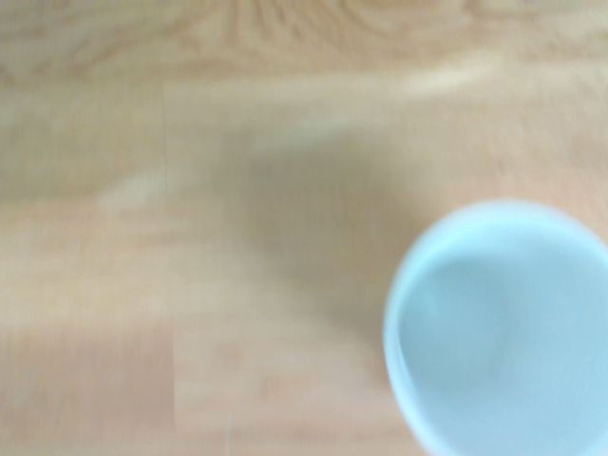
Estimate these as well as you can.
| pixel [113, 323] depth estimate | 254 millimeters |
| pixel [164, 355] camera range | 253 millimeters |
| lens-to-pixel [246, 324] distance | 255 millimeters |
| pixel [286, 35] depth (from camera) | 266 millimeters |
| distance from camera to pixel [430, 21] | 267 millimeters |
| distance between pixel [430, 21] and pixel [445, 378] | 161 millimeters |
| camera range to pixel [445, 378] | 252 millimeters |
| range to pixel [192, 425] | 251 millimeters |
